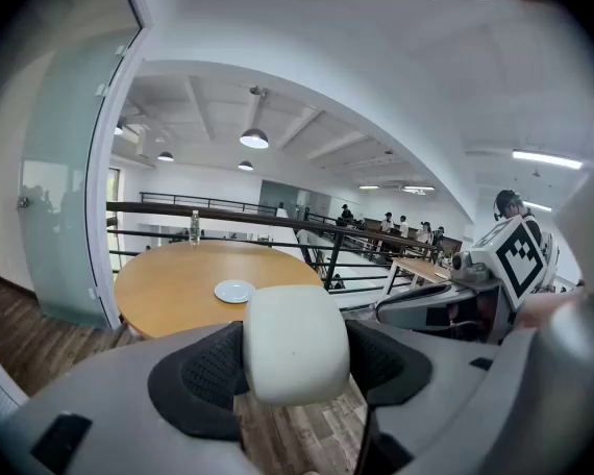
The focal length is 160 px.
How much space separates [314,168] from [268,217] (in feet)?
23.004

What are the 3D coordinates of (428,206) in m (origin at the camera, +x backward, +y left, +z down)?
(-5.192, -5.252, -1.263)

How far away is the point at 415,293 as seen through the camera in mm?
170

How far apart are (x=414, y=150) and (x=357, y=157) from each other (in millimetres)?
4368

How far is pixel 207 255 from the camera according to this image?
807 mm

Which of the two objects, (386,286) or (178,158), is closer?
(386,286)

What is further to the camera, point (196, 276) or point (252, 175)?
point (252, 175)

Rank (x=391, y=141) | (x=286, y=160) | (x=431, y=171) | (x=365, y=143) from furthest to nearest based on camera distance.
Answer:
(x=286, y=160), (x=365, y=143), (x=431, y=171), (x=391, y=141)

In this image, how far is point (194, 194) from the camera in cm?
582.9

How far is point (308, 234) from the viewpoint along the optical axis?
22.274 ft

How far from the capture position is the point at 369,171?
6238 mm

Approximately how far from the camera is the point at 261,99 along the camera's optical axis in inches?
126.52

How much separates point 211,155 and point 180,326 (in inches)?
281.08

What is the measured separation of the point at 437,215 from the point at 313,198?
5420 mm

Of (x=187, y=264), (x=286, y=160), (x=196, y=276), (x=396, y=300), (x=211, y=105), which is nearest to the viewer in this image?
(x=396, y=300)

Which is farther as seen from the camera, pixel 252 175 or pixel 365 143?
pixel 252 175

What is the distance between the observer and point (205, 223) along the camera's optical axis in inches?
229.73

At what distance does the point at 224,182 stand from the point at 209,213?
6127 millimetres

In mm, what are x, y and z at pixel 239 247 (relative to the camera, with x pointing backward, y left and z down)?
(-1069, 409, 69)

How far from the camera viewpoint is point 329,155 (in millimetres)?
6099

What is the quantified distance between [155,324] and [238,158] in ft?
23.289

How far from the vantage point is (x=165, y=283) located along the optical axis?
0.470 m

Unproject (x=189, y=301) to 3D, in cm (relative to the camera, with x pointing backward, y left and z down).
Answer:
(-42.5, 35.0, 20.7)
